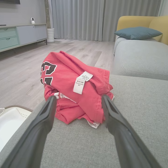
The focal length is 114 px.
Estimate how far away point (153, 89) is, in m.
0.368
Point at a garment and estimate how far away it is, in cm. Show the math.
Pixel: (78, 88)
Opposite edges: (61, 120), (85, 64)
Size in pixels = sqrt((85 - 61)**2 + (120 - 64)**2) = 61 px
Actual size ~ 14.9 cm
Distance from the camera = focal length * actual size / size in pixels = 114 * 14.9 / 61 = 27.8 cm
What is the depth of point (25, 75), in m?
1.355
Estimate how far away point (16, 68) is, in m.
1.567
